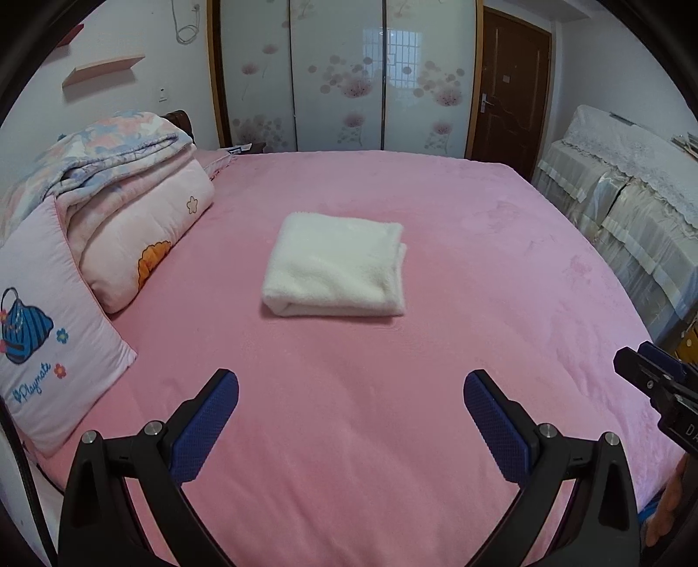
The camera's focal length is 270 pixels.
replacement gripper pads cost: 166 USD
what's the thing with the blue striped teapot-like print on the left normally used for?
resting your head on, it's a pillow
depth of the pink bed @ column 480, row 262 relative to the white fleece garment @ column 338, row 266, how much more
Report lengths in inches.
Looks like 3.9 inches.
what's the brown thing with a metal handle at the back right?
a door
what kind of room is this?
a bedroom
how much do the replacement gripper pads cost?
The replacement gripper pads cost 166 USD.
